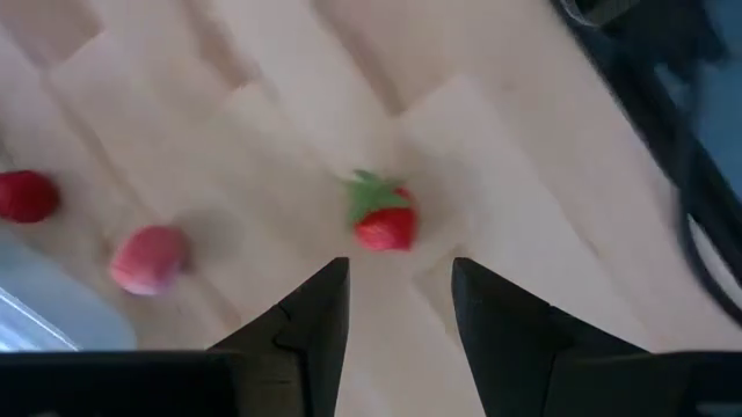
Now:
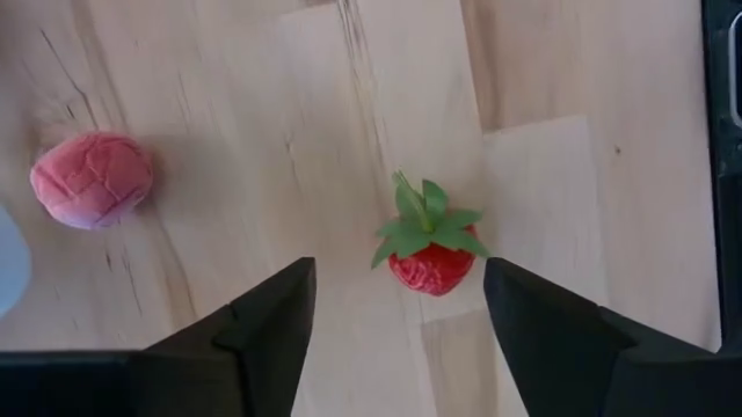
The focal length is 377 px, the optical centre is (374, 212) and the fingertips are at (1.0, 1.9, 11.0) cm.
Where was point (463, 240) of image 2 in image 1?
[397, 200]
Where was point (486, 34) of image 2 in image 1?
[362, 49]
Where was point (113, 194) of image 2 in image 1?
[157, 264]
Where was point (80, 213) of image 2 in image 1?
[145, 284]
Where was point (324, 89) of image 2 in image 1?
[270, 141]
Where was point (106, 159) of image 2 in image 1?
[147, 244]
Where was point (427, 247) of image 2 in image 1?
[369, 214]
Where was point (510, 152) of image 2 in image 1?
[420, 122]
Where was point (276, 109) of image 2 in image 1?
[245, 169]
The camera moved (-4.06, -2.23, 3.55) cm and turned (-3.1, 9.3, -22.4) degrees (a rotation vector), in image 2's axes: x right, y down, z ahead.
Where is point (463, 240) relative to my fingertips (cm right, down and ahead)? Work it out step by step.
Same point in image 1: (397, 200)
Lens distortion: small
With the camera's turn undone = (397, 200) rotated by (3.1, -9.3, 22.4) degrees = (344, 178)
Disparity in x = 344 - 463 = -119 px
Pixels from centre = 344 - 374 = -30 px
Depth = (focal length · move right - pixels from centre · move ahead) / disparity = (377 · (-4.06) - (-30) · 3.55) / (-119) = (-1530.62 - (-106.5)) / (-119) = -1424.12 / (-119) = 12.0 cm
Right of the camera = (x - centre x) · depth / focal length = (463 - 374) · 12.0 / 377 = 2.8 cm
Down from the camera = (y - centre y) · depth / focal length = (240 - 212) · 12.0 / 377 = 0.9 cm
Offset = (right, down, depth) - fingertips = (2.8, 0.9, 12.0) - (1.0, 1.9, 11.0) = (1.8, -1.0, 1.0) cm
Between the fingers? maybe
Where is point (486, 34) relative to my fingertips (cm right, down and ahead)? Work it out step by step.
Same point in image 1: (362, 49)
Lens distortion: small
With the camera's turn undone = (362, 49) rotated by (3.1, -9.3, 22.4) degrees = (370, 20)
Disparity in x = 370 - 486 = -116 px
Pixels from centre = 370 - 374 = -4 px
Depth = (focal length · move right - pixels from centre · move ahead) / disparity = (377 · (-4.06) - (-4) · 3.55) / (-116) = (-1530.62 - (-14.2)) / (-116) = -1516.42 / (-116) = 13.1 cm
Right of the camera = (x - centre x) · depth / focal length = (486 - 374) · 13.1 / 377 = 3.9 cm
Down from the camera = (y - centre y) · depth / focal length = (34 - 212) · 13.1 / 377 = -6.2 cm
Offset = (right, down, depth) - fingertips = (3.9, -6.2, 13.1) - (1.0, 1.9, 11.0) = (2.9, -8.1, 2.1) cm
Between the fingers? no
